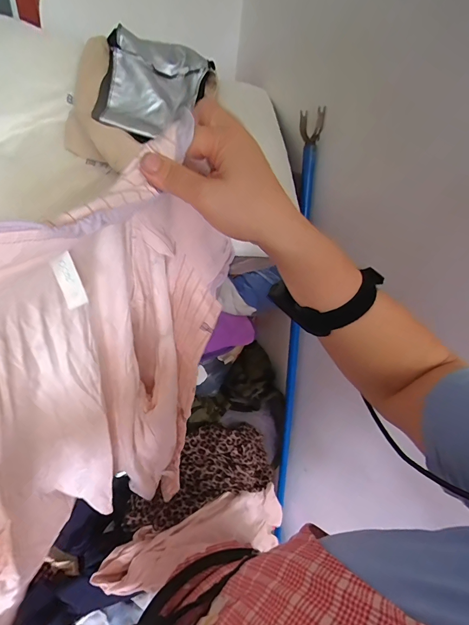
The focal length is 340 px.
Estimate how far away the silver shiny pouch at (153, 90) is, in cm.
56.1
